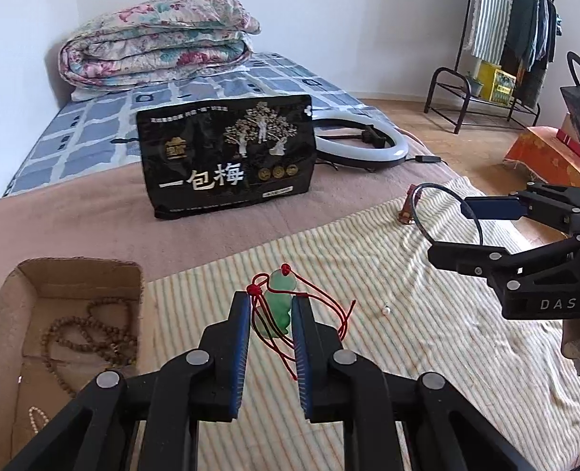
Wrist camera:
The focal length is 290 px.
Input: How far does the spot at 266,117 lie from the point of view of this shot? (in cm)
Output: Roughly 35.7 cm
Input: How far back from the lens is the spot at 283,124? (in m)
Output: Roughly 0.376 m
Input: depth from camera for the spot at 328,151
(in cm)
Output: Roughly 49.0 cm
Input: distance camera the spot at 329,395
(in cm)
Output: Roughly 6.7 cm
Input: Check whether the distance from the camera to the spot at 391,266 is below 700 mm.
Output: Yep
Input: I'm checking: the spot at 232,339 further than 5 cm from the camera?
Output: Yep
